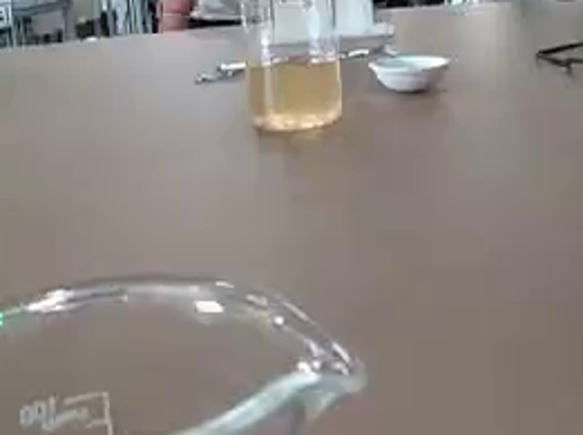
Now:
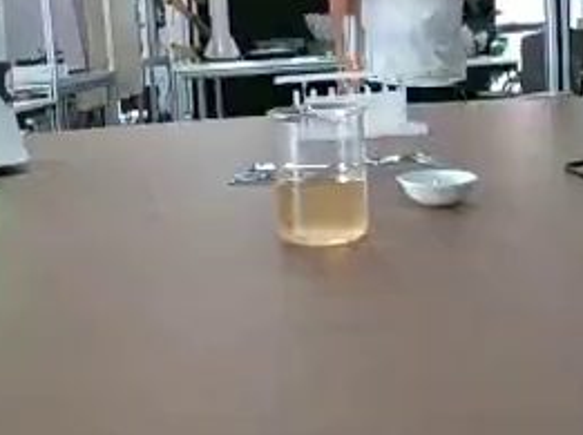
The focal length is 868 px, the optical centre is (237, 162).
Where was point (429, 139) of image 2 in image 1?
[396, 39]
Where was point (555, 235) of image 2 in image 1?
[530, 111]
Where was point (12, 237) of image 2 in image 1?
out of view
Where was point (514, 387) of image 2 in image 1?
[503, 237]
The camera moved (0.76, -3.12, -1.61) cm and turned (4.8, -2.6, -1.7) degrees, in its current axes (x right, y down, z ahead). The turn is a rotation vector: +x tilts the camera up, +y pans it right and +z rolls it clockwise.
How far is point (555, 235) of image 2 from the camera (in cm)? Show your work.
In image 1: (530, 111)
Lens distortion: small
Corrected for the turn = (530, 111) rotated by (-4.8, 2.6, 1.7) degrees = (575, 193)
Disparity in y = 193 − 235 = -42 px
Pixels from centre = 193 − 162 = 31 px
Depth = (focal length × move down − pixels from centre × move ahead) ÷ disparity = (868 × (-3.12) − 31 × (-1.61)) ÷ (-42) = (-2708.16 − (-49.91)) ÷ (-42) = -2658.25 ÷ (-42) = 63.3 cm
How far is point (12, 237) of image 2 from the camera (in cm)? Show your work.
In image 1: out of view, so can't triangulate
Depth by eye ≈ 75.8 cm
